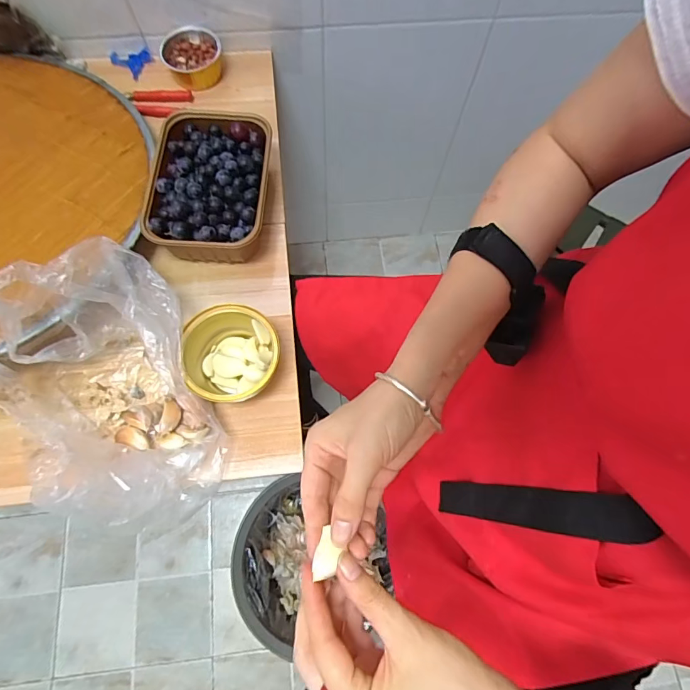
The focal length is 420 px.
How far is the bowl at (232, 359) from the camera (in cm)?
43.8
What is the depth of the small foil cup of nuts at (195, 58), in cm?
56.4
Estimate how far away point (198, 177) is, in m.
0.458
